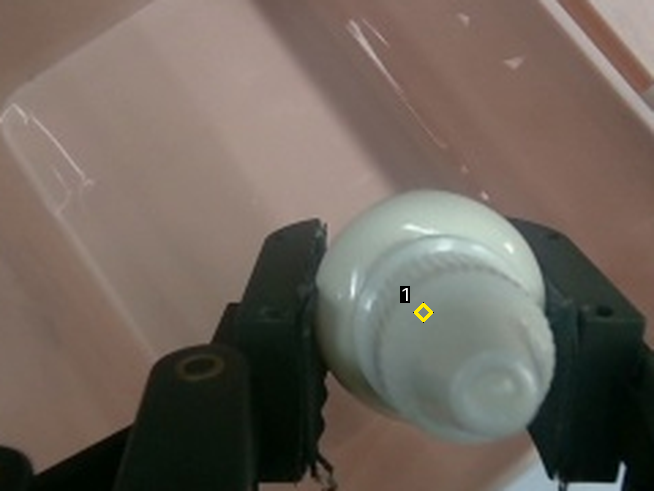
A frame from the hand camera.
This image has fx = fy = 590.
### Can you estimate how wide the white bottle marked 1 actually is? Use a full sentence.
Edge to edge, the white bottle marked 1 spans 3.1 cm.

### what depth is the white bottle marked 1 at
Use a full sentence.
The z-distance from the camera to the white bottle marked 1 is 7.3 cm.

